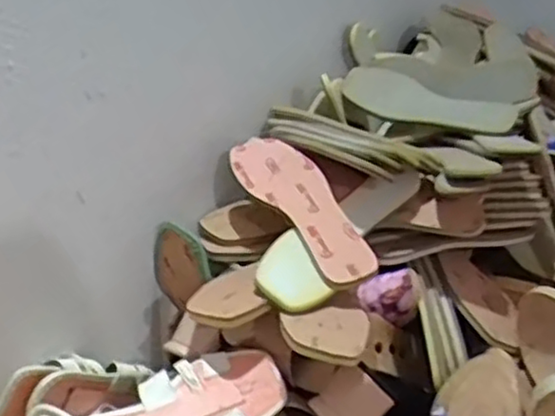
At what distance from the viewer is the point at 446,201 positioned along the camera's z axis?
2.573ft

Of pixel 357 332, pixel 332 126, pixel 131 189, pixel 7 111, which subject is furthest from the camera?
pixel 332 126

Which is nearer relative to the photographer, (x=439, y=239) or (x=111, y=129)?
(x=111, y=129)

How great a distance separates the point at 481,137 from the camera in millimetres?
879

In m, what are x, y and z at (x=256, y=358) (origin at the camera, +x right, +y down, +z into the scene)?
(-0.021, 0.147, 0.706)

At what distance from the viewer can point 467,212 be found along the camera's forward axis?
80.8 centimetres

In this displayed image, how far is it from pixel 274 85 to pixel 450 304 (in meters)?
0.366

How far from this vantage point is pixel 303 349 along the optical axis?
645mm

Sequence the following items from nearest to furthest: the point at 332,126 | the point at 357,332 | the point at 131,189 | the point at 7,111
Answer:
the point at 7,111
the point at 357,332
the point at 131,189
the point at 332,126

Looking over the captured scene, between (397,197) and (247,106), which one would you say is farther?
(247,106)

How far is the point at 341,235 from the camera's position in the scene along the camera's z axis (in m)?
0.743

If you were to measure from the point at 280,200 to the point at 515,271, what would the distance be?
31.9 cm

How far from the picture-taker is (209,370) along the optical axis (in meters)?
0.682

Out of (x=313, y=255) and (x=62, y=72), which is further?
(x=313, y=255)

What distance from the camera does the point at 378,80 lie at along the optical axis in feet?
3.227

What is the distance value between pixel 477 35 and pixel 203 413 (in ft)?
2.440

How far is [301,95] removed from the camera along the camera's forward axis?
0.992 m

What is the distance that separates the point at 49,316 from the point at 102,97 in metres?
0.214

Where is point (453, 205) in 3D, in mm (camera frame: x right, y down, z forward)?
(195, -3, 788)

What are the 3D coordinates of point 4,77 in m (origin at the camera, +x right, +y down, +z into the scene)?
(-0.225, -0.108, 0.603)

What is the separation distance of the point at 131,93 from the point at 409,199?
1.074ft

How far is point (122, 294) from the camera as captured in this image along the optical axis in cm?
78.0

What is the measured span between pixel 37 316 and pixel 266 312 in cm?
21.4
